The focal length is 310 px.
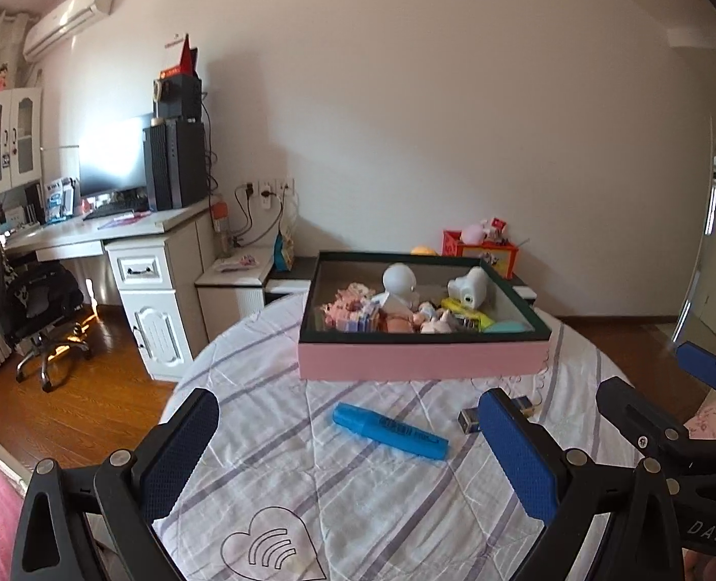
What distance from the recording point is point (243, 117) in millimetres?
1240

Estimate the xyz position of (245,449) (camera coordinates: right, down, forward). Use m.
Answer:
(-0.092, 0.131, 0.222)

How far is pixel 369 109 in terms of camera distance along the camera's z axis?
1.267 meters

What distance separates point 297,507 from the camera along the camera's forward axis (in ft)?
0.594

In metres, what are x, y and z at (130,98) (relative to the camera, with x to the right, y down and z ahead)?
(-1.209, -1.057, 1.111)

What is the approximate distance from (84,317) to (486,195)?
2.672m

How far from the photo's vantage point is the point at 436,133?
1.320 meters

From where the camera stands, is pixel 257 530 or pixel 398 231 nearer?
pixel 257 530

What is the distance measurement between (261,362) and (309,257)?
48.47 inches

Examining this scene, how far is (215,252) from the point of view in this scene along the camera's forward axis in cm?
134.8

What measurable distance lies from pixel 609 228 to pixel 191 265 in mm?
2371

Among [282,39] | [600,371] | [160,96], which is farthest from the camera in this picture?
[282,39]

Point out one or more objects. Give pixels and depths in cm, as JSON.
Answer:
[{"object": "striped cloth", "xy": [353, 499], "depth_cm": 19.1}, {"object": "blue marker", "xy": [389, 431], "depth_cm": 24.2}, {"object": "desk", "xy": [99, 230], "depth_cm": 88.8}]

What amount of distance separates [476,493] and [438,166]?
1441mm

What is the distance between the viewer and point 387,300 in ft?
1.163

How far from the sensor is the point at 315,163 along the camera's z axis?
1.358 meters

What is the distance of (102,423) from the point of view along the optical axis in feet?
2.972

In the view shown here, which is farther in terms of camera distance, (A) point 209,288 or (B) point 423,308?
(A) point 209,288
